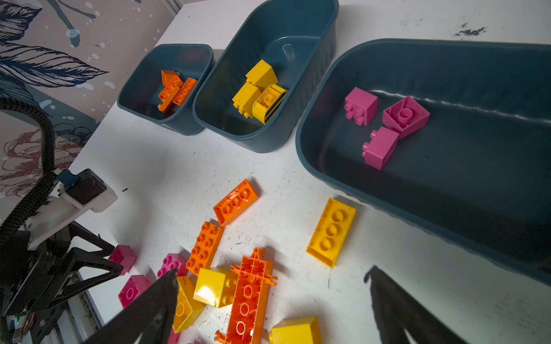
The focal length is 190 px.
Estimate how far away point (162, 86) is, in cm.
49.0
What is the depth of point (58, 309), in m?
0.334
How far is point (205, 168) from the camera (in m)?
0.336
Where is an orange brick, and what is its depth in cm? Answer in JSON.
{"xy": [211, 233], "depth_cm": 26.9}
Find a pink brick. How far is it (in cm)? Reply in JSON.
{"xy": [406, 116], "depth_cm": 22.2}
